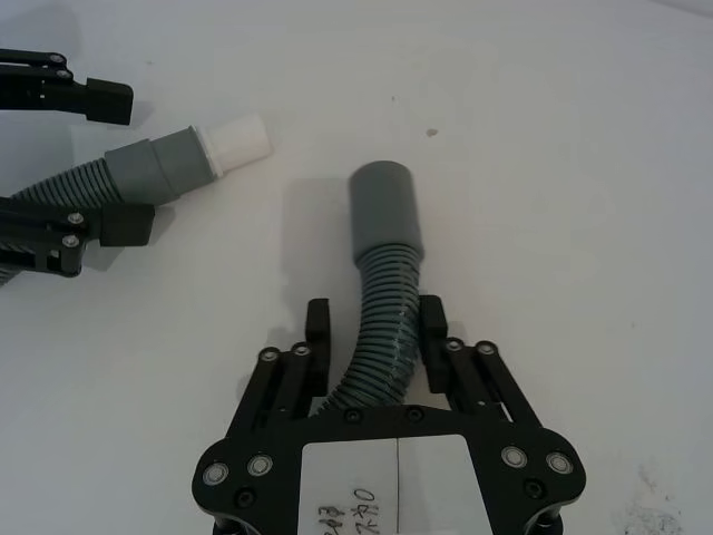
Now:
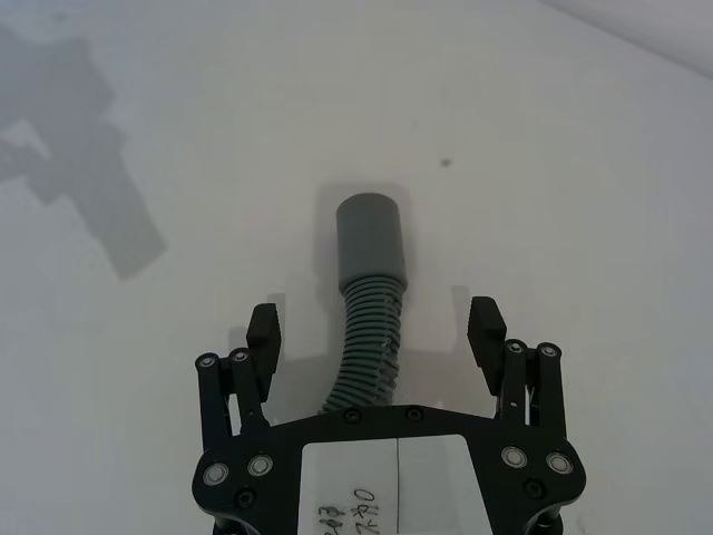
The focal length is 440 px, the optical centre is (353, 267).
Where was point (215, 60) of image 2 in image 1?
[170, 32]
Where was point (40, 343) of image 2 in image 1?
[24, 370]
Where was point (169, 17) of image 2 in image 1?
out of view
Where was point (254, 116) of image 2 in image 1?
[224, 88]
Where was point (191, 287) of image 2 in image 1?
[185, 283]
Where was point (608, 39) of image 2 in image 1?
out of view
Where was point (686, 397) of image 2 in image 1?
out of view
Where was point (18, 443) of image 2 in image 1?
[17, 484]
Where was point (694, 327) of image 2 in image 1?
out of view
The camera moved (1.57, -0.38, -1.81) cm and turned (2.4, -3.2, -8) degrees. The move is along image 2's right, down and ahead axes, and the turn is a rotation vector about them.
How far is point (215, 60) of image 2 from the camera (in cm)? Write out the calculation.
In image 1: (170, 32)
Lens distortion: small
Corrected for the turn = (170, 32) rotated by (-2.4, 3.2, 8) degrees = (233, 39)
Shift in y = 39 - 60 = -21 px
Pixels from centre = 39 - 267 = -228 px
Depth = (focal length × move down - pixels from centre × move ahead) / shift = (440 × (-0.38) - (-228) × (-1.81)) / (-21) = (-167.2 - 412.68) / (-21) = -579.88 / (-21) = 27.6 cm
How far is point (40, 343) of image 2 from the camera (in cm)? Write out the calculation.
In image 1: (24, 370)
Lens distortion: small
Corrected for the turn = (24, 370) rotated by (-2.4, 3.2, 8) degrees = (46, 341)
Shift in x = 46 - 40 = 6 px, too small to triangulate
Estimated depth ≈ 20.1 cm
